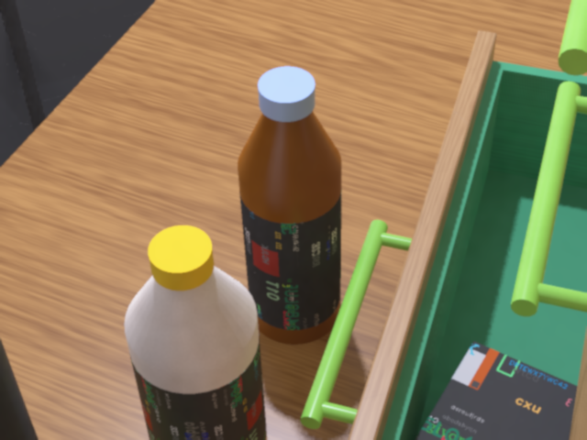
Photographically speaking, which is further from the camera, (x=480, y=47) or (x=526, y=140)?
(x=526, y=140)

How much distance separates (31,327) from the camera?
0.69 m

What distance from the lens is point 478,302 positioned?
0.67 meters

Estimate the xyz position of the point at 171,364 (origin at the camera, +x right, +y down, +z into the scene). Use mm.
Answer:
(-59, 70, 511)

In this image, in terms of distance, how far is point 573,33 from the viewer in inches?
13.71

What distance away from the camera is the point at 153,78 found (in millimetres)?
861

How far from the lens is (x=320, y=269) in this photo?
0.63 m

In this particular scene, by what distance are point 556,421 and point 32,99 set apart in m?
1.59

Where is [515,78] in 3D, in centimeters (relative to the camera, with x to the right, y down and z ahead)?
(14.5, -9.3, 69.3)

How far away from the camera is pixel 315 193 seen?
1.902ft

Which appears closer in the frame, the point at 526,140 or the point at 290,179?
the point at 290,179

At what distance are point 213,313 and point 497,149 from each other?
1.016ft

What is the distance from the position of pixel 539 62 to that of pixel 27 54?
1.25m

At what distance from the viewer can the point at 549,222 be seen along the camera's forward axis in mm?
465

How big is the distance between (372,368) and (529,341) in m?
0.18

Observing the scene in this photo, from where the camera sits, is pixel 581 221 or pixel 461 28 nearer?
pixel 581 221

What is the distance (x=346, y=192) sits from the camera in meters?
0.76
